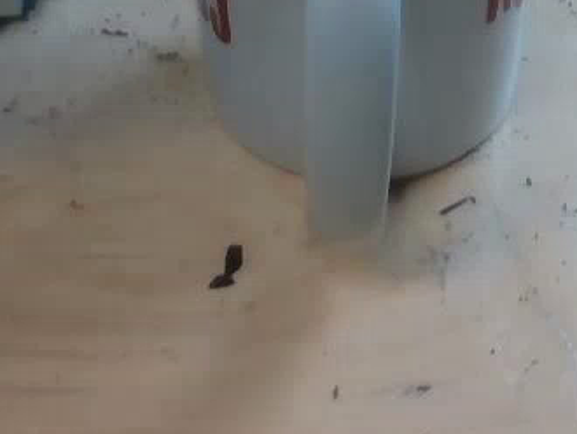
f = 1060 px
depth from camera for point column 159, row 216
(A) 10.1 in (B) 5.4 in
A
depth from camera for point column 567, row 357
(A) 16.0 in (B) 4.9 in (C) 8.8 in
C
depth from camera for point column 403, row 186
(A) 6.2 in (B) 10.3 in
B
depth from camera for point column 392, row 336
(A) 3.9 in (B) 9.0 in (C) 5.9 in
B
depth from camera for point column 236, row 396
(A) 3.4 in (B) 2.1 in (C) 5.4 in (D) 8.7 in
D
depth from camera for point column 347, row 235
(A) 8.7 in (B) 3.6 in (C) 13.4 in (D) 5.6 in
A
